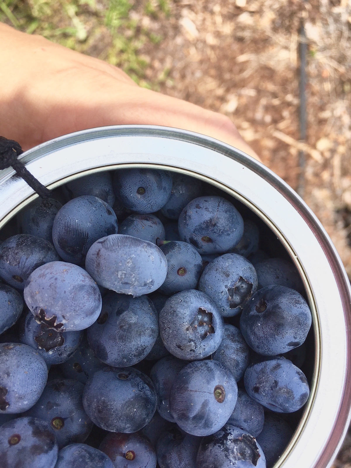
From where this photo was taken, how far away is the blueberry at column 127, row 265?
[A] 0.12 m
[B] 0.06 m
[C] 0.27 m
[A]

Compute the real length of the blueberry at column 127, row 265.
0.02 m

